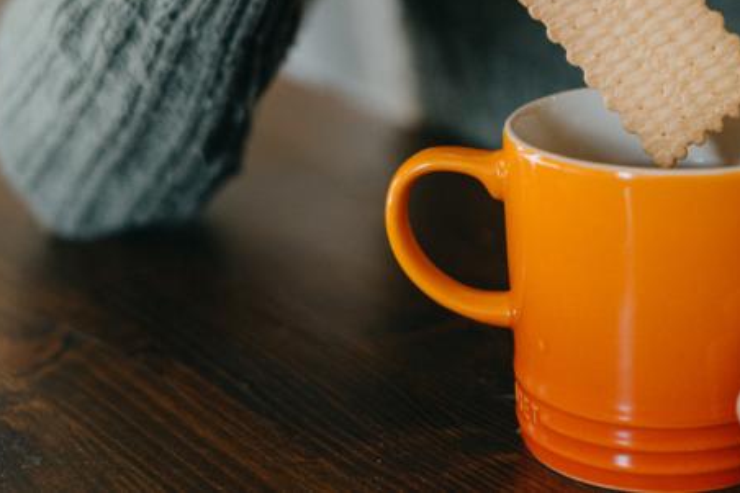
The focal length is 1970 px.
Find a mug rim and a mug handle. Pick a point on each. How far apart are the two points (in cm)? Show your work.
Mug rim: at (657, 169), depth ≈ 51.4 cm
Mug handle: at (413, 249), depth ≈ 56.0 cm
Offset across the image ≈ 7.2 cm
Depth offset = 56.0 − 51.4 = 4.6 cm
Total distance = √(offset across the image² + depth offset²) = √(7.2² + 4.6²) = 8.5 cm
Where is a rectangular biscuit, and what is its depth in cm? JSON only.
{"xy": [645, 41], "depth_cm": 54.2}
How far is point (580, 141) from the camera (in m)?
0.576
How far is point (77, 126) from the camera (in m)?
0.703
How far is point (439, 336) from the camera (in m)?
0.615
